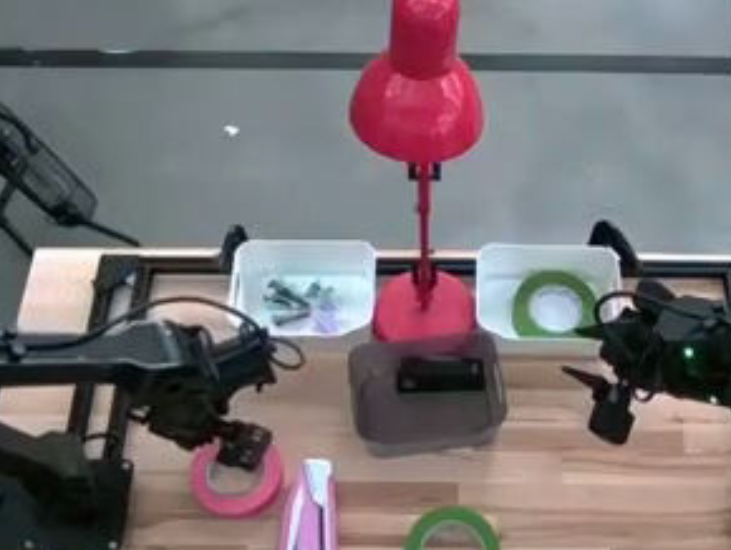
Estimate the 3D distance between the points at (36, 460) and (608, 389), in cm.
63.7
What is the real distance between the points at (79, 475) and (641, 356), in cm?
63.8
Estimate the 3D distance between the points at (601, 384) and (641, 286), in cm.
12.1
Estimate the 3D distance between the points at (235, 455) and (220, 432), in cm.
3.9
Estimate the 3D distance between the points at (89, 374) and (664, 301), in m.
0.624
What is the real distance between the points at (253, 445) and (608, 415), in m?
0.417
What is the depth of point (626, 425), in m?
0.917
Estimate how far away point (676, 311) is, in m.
0.808
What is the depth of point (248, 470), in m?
0.958
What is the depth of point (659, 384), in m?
0.880
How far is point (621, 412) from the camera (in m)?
0.901
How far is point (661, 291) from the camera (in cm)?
91.5
